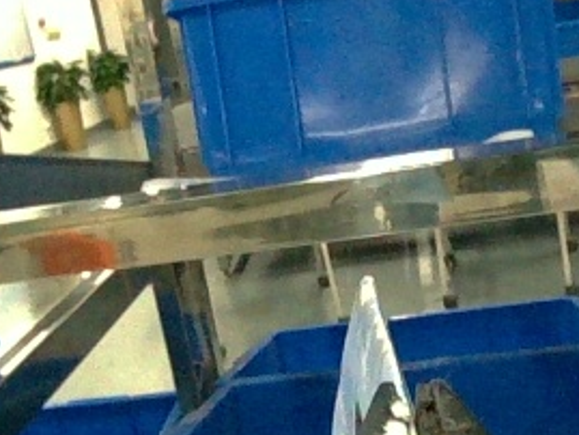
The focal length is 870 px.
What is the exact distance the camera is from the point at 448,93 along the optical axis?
766 millimetres

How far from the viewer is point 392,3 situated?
761 millimetres

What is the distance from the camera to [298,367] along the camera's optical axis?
4.210ft

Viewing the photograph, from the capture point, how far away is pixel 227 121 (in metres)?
0.812

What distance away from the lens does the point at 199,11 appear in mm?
797

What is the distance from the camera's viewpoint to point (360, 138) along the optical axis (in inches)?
31.02

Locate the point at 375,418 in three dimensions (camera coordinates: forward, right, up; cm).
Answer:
(8.7, 0.9, -2.0)

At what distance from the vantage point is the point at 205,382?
4.359 ft

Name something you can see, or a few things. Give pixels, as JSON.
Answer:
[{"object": "thin pale sheet", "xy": [362, 360]}]

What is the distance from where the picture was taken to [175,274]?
129.3 centimetres
